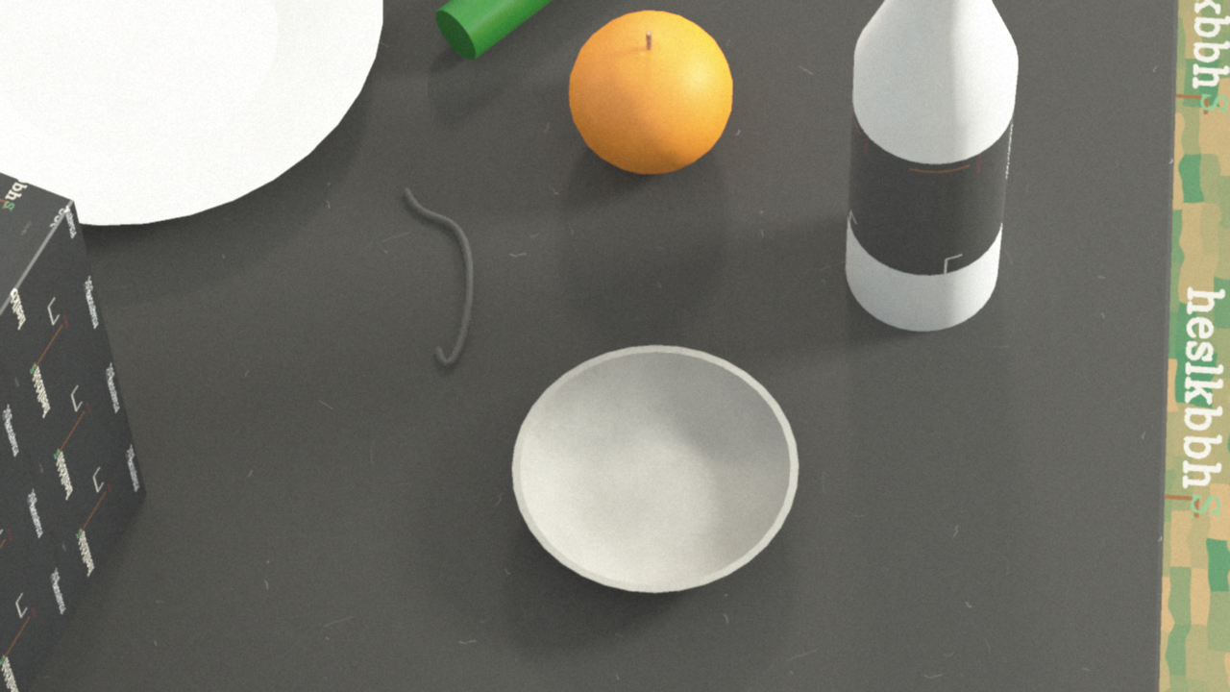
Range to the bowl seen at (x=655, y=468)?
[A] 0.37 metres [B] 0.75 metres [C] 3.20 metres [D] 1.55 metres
D

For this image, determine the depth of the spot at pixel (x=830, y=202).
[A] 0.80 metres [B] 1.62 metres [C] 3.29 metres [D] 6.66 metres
B

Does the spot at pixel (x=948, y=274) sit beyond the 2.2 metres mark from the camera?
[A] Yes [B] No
B

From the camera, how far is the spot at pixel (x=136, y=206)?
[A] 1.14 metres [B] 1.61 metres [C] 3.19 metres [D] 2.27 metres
B

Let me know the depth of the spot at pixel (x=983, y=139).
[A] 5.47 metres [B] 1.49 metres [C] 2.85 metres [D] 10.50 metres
B

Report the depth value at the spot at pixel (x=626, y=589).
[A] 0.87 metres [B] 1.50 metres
B

